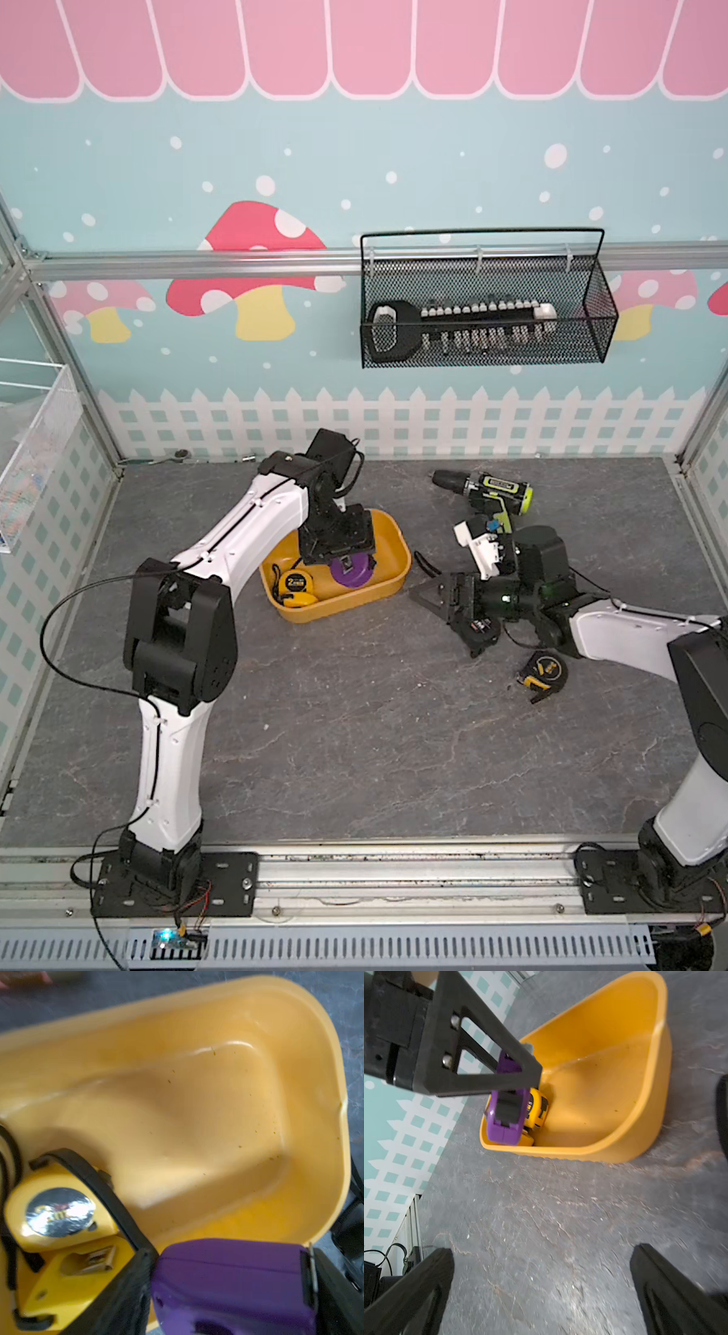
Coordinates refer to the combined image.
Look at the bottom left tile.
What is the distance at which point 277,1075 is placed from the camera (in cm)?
16.7

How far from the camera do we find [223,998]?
0.10 m

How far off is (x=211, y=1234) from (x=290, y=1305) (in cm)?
13.4

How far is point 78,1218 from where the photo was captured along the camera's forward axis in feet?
0.53

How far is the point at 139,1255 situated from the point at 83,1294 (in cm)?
7.5

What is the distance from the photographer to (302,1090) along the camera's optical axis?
0.15 metres

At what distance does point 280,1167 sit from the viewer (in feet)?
0.62

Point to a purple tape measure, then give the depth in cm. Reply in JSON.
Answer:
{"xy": [231, 1279], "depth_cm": 7.3}

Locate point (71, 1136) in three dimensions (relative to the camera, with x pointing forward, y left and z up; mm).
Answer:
(173, 79, 12)

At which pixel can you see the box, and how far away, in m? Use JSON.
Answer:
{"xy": [216, 1097], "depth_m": 0.170}

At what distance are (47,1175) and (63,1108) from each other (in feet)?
0.15

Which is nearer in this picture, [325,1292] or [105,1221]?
[325,1292]

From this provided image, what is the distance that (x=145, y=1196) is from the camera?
188 mm

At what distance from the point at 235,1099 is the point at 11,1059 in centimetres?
13.8

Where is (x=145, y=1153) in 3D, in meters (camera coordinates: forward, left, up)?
(0.179, 0.028, 0.000)

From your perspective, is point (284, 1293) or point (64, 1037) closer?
point (284, 1293)

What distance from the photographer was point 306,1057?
12.8 cm

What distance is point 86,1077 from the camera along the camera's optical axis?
0.16 metres

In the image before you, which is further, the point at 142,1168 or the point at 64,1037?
the point at 142,1168
